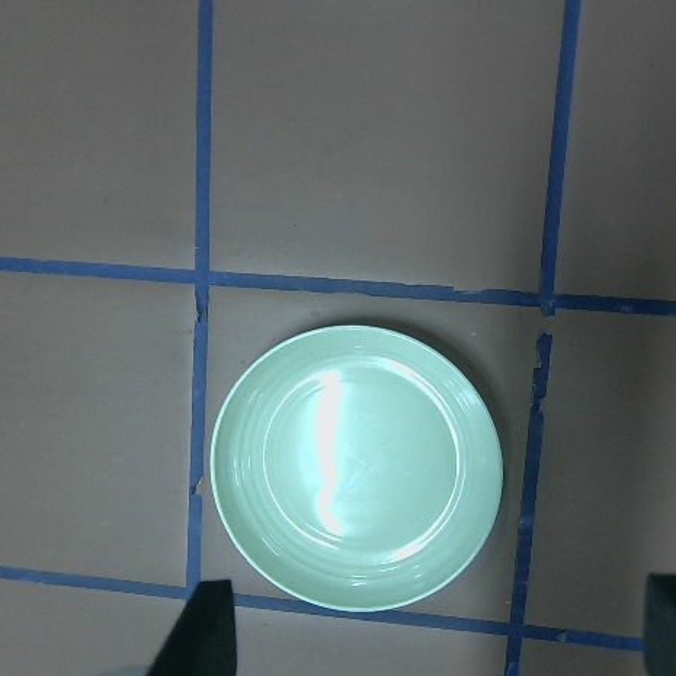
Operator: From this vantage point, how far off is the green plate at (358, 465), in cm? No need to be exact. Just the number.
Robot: 48
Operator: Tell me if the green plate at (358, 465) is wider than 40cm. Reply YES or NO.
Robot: NO.
